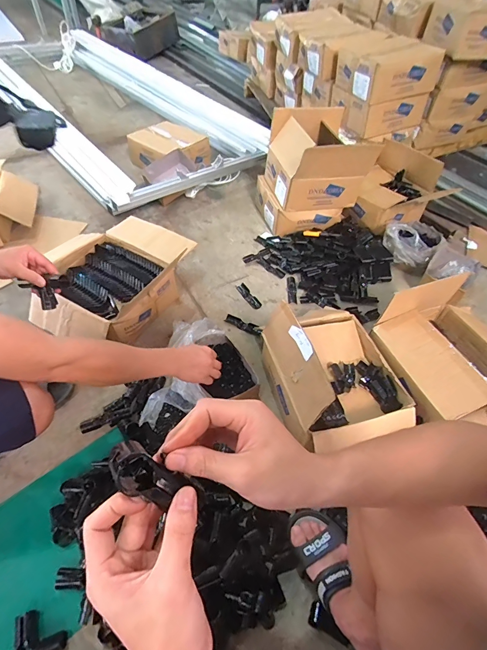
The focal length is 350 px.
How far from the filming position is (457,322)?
1017 mm

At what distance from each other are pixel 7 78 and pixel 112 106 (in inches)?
23.66

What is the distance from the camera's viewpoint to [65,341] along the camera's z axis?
0.600 meters

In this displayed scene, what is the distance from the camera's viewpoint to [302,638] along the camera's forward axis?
0.661 metres

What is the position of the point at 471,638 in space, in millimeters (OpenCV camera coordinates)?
(251, 344, 384)

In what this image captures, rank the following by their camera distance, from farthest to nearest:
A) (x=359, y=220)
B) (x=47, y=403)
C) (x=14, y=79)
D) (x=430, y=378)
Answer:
1. (x=14, y=79)
2. (x=359, y=220)
3. (x=430, y=378)
4. (x=47, y=403)

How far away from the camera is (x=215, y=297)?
121.1 cm

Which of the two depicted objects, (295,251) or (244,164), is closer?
(295,251)

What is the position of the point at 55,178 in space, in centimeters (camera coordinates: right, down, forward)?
(-89.4, -69.4, 165.6)

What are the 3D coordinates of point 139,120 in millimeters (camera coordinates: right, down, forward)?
(-584, -1145, 1953)

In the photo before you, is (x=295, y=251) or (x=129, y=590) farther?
(x=295, y=251)

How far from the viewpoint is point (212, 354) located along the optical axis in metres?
0.840

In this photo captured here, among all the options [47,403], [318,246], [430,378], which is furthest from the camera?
[318,246]

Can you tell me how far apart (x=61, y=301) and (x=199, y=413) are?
2.901ft

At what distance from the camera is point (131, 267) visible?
1.152 metres

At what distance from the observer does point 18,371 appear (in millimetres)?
566

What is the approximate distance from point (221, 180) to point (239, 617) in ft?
5.285

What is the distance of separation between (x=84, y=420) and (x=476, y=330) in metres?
1.111

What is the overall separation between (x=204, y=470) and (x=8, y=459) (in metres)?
0.808

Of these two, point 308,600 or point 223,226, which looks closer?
point 308,600

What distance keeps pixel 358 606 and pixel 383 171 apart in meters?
1.576

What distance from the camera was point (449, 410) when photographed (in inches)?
32.54

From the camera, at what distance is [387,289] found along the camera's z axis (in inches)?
49.37
